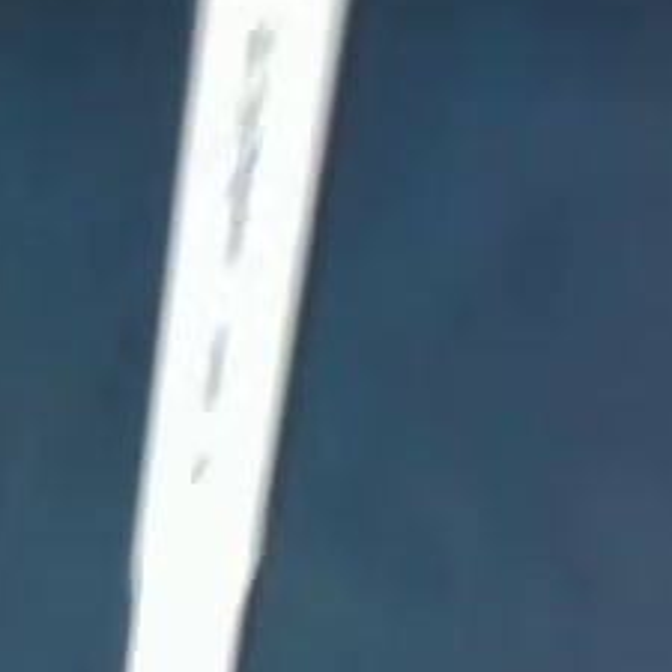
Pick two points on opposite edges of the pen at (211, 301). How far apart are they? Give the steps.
Physical size ≈ 1.6 cm
Edge pixels: (165, 295), (295, 314)
Size in pixels = sqrt((295 - 165)^2 + (314 - 295)^2) = 131 px
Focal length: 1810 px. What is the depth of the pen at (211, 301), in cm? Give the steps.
Depth = focal length * physical size / size in pixels = 1810 * 1.6 / 131 = 22.1 cm
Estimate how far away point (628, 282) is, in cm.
21.9
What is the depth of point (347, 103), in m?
0.214
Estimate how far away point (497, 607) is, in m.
0.237
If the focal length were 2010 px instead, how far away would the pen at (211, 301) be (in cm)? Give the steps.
Depth = focal length * physical size / size in pixels = 2010 * 1.6 / 131 = 24.5 cm
